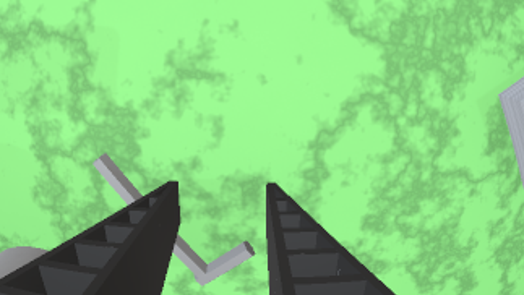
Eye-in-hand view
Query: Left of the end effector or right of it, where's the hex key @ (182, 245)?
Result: Hmm, left.
